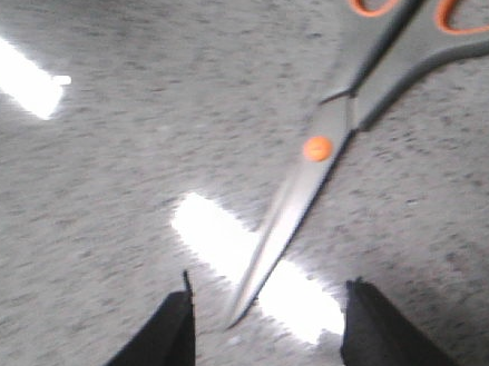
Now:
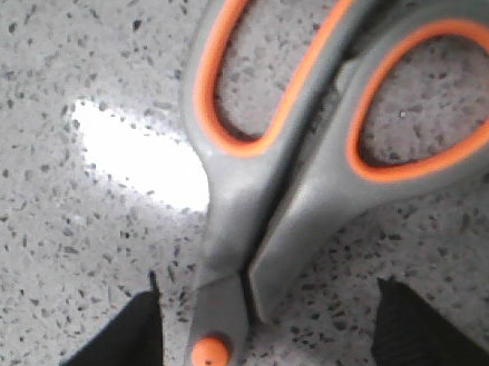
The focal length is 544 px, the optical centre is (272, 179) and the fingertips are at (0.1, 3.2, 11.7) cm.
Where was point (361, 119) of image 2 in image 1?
[449, 1]
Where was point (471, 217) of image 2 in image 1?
out of view
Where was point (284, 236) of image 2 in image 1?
[384, 69]
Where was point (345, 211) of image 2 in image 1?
[428, 54]
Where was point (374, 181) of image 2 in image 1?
[450, 35]
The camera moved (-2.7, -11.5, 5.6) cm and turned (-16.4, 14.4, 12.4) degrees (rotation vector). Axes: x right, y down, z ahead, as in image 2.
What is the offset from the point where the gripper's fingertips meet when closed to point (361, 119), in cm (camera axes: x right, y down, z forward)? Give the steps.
In image 1: (449, 1)
Lens distortion: small
Without the rotation = (449, 1) rotated by (16.4, -14.4, -12.4) degrees = (258, -206)
Parallax in y = -206 − 119 = -325 px
Pixels from centre = -206 − 179 = -385 px
Depth = (focal length × move down − pixels from centre × move ahead) / parallax = (544 × (-11.5) − (-385) × 5.6) / (-325) = (-6256 − (-2156)) / (-325) = -4100 / (-325) = 12.6 cm
Right of the camera = (x − centre x) × depth / focal length = (361 − 272) × 12.6 / 544 = 2.1 cm
Down from the camera = (y − centre y) × depth / focal length = (119 − 179) × 12.6 / 544 = -1.4 cm
Offset = (right, down, depth) − fingertips = (2.1, -1.4, 12.6) − (0.1, 3.2, 11.7) = (2.0, -4.6, 0.9) cm
Between the fingers? no
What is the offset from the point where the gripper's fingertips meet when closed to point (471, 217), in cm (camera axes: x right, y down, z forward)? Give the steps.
In image 1: out of view, so can't triangulate
Estimated depth ≈ 13.6 cm
Right of the camera = (x − centre x) × depth / focal length = (471 − 272) × 13.6 / 544 = 5.0 cm
Down from the camera = (y − centre y) × depth / focal length = (217 − 179) × 13.6 / 544 = 0.9 cm
Offset = (right, down, depth) − fingertips = (5.0, 0.9, 13.6) − (0.1, 3.2, 11.7) = (4.9, -2.3, 1.9) cm
Between the fingers? no
